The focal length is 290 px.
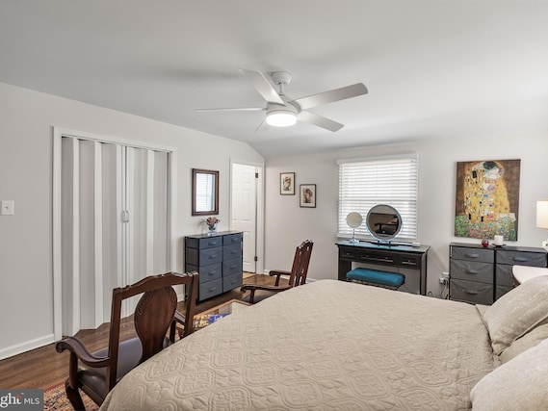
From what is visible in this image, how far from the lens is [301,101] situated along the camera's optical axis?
6.95 ft

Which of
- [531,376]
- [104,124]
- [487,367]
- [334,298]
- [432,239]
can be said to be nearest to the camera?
[531,376]

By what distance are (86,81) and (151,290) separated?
2.04 m

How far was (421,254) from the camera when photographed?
3.52 meters

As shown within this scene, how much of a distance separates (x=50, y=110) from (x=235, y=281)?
2989 mm

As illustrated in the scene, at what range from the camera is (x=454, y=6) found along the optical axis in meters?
1.45

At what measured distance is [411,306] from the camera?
6.49ft

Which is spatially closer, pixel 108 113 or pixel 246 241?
pixel 108 113

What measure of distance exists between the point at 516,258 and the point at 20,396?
4630 mm

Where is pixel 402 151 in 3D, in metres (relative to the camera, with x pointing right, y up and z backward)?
(1.85, 0.78, -4.09)

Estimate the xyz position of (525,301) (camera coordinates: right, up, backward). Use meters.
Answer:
(1.29, -0.49, -1.43)

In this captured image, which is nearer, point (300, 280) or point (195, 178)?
point (300, 280)

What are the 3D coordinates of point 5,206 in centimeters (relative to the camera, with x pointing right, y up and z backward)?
(-234, -1, -262)

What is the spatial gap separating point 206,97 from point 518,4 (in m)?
2.36

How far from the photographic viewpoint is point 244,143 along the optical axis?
5009 mm

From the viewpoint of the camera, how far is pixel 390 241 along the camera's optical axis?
408 cm

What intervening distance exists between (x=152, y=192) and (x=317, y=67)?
103 inches

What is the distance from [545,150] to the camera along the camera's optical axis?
126 inches

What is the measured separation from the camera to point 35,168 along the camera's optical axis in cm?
277

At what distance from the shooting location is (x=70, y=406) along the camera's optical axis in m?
1.99

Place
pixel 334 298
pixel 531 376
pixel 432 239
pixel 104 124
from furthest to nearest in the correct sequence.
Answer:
1. pixel 432 239
2. pixel 104 124
3. pixel 334 298
4. pixel 531 376

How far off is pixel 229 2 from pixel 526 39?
1.77 metres

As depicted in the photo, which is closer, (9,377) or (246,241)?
(9,377)
